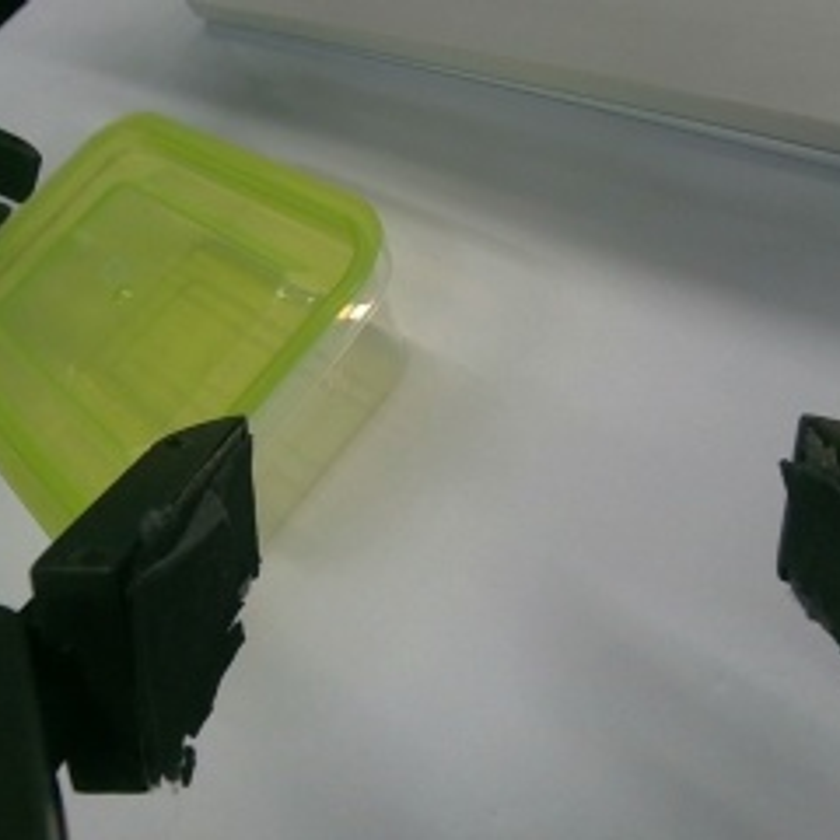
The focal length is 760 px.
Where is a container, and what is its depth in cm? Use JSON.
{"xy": [169, 302], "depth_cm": 25.9}
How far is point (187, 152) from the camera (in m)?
0.243
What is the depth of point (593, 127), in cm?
24.8
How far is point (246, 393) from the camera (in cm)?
19.4
